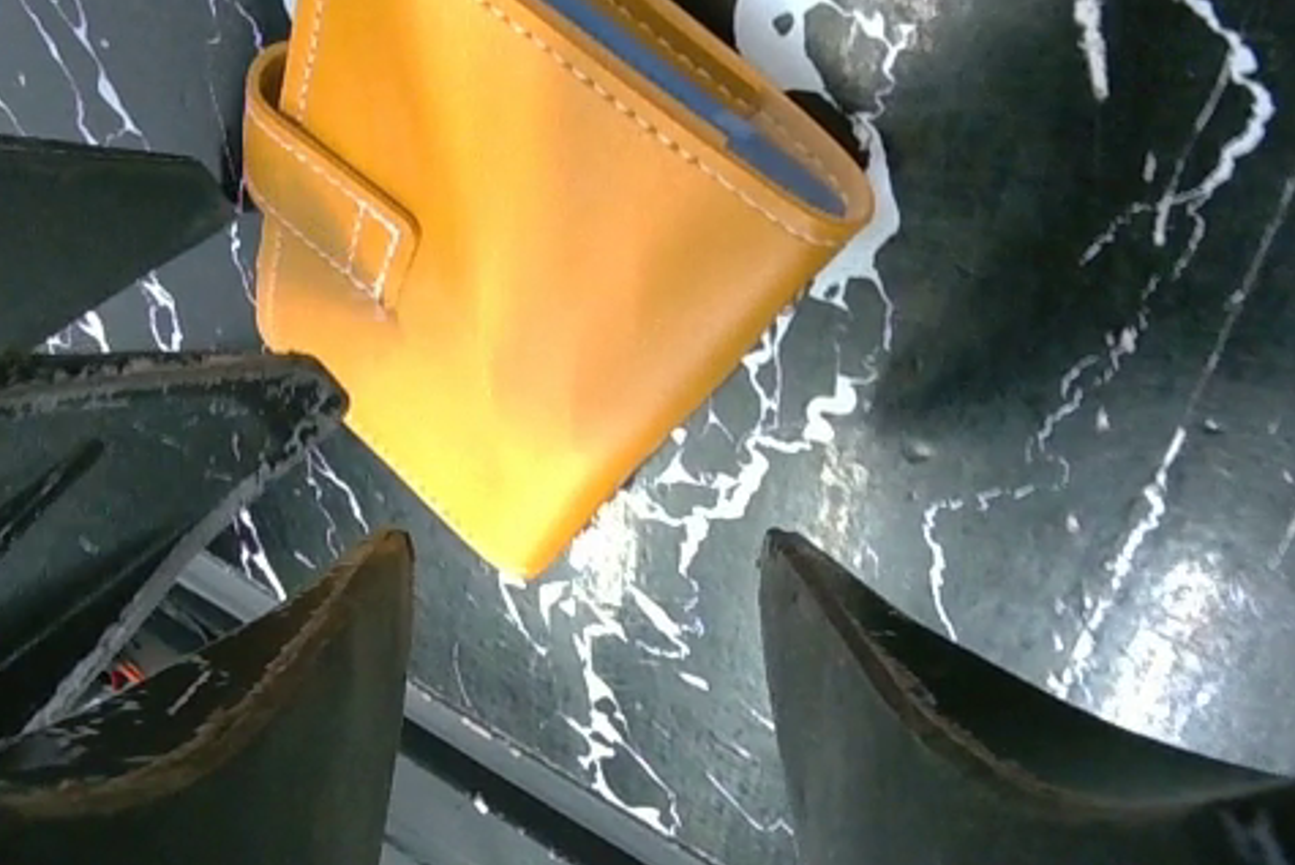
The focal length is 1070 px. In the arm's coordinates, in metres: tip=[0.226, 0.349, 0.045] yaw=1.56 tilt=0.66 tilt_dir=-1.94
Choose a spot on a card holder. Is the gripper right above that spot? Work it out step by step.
Card holder: at (546, 206)
Spot straight below the gripper: (713, 440)
Gap right in the image: about -0.014 m
Gap up in the image: about 0.044 m
Image right, in the arm's axes = (cos(yaw), sin(yaw)) = (cos(1.56), sin(1.56)) = (0.011, 1.000)
Image up, in the arm's axes = (-sin(yaw), cos(yaw)) = (-1.000, 0.011)
Move = gap right * image right + gap up * image up = -0.014 * (0.011, 1.000) + 0.044 * (-1.000, 0.011) = (-0.044, -0.014) m
Goal = tip + move = (0.226, 0.349) + (-0.044, -0.014) = (0.182, 0.335) m
Length of the move = sqrt((-0.044)^2 + (-0.014)^2) = 0.046 m
Lined up (within 0.02 m)? 0.046 >= 0.02, so no
